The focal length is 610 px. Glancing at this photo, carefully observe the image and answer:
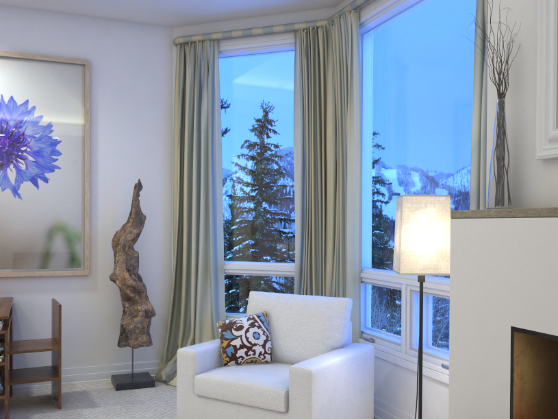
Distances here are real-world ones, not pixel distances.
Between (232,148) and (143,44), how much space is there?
38.0 inches

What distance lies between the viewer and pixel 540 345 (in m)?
1.84

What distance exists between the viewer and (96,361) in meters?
4.18

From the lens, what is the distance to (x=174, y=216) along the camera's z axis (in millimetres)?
4346

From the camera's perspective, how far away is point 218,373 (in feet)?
9.67

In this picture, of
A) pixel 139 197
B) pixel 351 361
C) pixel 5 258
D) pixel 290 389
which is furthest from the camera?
pixel 139 197

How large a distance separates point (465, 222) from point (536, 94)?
1.50ft

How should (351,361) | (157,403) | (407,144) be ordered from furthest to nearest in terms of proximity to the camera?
(157,403)
(407,144)
(351,361)

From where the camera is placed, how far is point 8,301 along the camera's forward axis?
12.3 ft

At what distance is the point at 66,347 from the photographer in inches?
162

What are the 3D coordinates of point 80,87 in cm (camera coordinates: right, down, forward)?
(-135, -83, 417)

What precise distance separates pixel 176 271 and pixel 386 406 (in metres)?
1.81

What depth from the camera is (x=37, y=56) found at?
13.3 ft

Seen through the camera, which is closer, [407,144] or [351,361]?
[351,361]

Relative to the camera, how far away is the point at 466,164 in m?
2.87

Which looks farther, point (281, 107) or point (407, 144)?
point (281, 107)

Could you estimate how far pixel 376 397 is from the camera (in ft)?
11.2

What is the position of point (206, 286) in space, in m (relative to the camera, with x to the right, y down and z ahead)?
(-0.51, 0.54, 4.23)

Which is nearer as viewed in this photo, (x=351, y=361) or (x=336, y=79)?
(x=351, y=361)

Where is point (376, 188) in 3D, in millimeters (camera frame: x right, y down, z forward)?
(584, -122, 3615)

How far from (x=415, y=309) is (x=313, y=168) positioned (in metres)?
1.26

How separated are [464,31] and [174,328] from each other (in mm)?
2752

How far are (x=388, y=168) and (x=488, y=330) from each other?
1.72 meters
